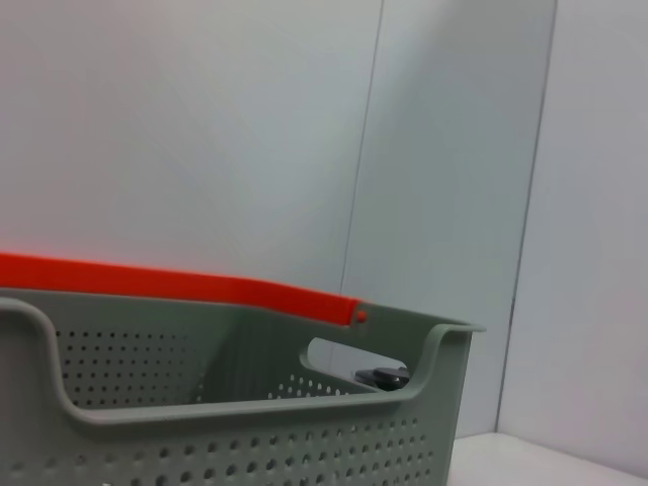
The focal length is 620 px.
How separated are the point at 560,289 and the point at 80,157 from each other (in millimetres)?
693

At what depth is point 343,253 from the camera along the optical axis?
0.663m

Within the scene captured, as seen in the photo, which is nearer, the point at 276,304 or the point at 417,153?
the point at 276,304

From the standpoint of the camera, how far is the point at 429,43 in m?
0.720

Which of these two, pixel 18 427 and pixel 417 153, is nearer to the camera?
pixel 18 427

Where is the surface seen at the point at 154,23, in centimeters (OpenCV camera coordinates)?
(-12.8, -17.5, 48.7)

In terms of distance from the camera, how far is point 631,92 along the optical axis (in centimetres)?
85.4

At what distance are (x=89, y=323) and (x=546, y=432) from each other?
2.257 feet

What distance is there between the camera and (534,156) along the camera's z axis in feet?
3.036

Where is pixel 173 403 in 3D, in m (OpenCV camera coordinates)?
(-0.119, 0.129, 0.511)

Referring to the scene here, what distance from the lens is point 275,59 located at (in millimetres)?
571

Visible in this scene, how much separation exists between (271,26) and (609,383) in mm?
645

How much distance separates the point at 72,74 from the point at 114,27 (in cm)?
5.0

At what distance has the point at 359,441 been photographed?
11.96 inches

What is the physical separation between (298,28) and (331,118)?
0.093m

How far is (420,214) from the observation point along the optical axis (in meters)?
0.747

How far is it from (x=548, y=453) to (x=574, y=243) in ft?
0.972

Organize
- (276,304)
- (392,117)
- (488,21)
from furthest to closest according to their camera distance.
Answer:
(488,21), (392,117), (276,304)

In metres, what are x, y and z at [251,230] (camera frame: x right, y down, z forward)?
(-0.062, -0.016, 0.575)

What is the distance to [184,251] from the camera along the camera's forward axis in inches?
20.80

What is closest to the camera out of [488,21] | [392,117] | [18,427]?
[18,427]

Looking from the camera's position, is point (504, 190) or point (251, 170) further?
point (504, 190)

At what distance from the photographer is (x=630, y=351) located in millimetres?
829
